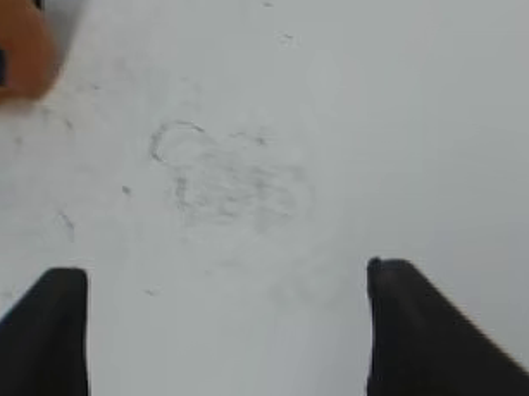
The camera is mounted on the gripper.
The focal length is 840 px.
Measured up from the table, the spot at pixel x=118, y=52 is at 0.0 centimeters.
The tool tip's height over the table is 25.1 centimeters.
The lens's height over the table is 36.5 centimeters.
